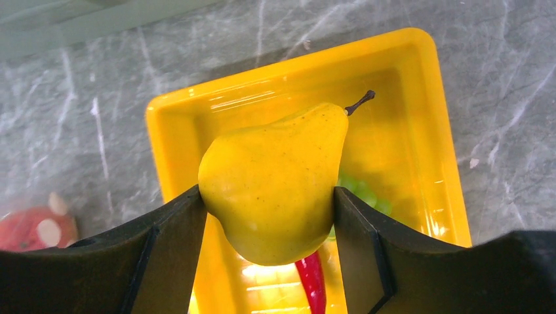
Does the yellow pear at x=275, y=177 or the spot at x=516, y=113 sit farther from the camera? The more distant is the spot at x=516, y=113.
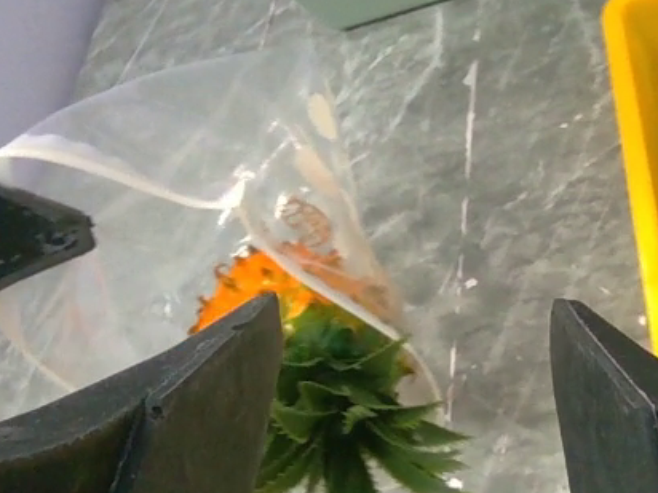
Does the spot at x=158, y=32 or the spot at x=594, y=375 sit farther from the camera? The more distant is the spot at x=158, y=32.
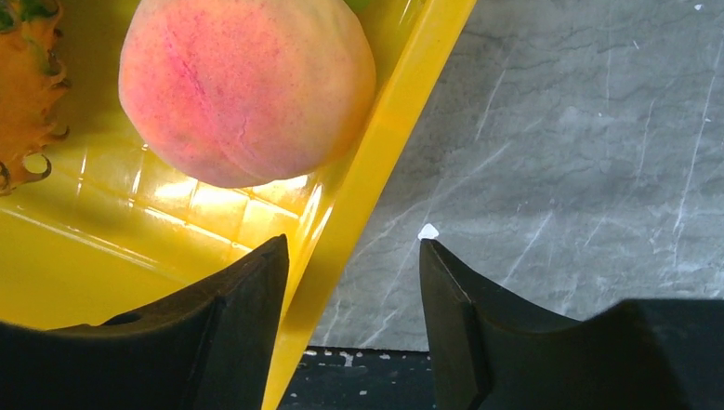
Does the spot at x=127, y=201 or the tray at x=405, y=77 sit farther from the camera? The more distant is the spot at x=127, y=201.
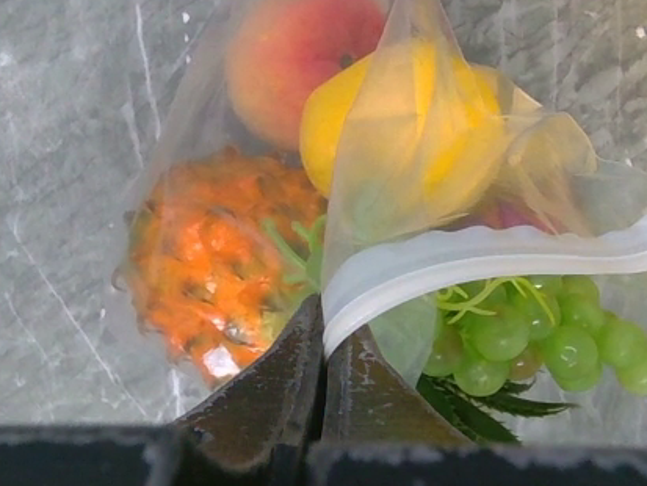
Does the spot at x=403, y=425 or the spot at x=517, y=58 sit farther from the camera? The more distant is the spot at x=517, y=58.
